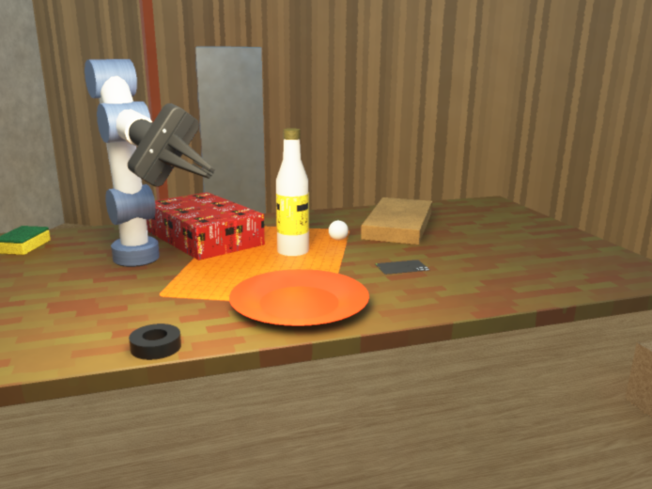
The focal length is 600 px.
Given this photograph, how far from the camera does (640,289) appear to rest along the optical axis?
3.241 feet

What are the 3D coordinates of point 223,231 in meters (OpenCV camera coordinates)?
(-0.193, -0.024, 1.113)

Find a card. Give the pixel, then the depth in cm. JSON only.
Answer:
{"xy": [401, 267], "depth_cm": 107.0}

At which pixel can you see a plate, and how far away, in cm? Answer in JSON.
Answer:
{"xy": [299, 297], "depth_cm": 93.0}

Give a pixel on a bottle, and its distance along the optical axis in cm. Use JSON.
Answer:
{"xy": [292, 198], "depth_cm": 108.9}

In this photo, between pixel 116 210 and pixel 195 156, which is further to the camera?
pixel 116 210

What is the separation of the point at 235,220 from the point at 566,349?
6.389ft

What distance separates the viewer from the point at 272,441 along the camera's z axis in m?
1.95

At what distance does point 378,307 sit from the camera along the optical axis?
91.1 cm

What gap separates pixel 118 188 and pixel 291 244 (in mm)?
321

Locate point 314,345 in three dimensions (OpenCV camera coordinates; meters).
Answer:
(-0.016, 0.137, 0.804)

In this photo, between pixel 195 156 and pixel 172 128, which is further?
pixel 172 128

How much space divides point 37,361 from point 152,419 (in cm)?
141.0

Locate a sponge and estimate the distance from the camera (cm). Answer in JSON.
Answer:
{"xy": [22, 240], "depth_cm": 110.8}

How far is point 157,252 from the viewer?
1.09 m

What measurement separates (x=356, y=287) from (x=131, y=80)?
0.52 metres

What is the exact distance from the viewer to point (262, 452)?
1896 mm

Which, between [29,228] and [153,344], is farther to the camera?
[29,228]

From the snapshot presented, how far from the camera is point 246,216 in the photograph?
3.748 ft

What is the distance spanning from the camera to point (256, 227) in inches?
45.60

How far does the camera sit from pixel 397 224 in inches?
48.03
